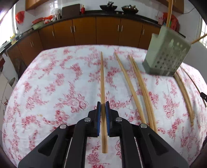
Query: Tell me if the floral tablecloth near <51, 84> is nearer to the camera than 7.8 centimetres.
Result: No
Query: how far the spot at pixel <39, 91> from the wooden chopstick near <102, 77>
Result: ~15.7 centimetres
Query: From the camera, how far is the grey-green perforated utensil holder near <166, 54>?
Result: ~14.1 centimetres
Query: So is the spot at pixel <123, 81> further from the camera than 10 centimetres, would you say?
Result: Yes
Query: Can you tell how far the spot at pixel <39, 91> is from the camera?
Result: ~14.8 centimetres
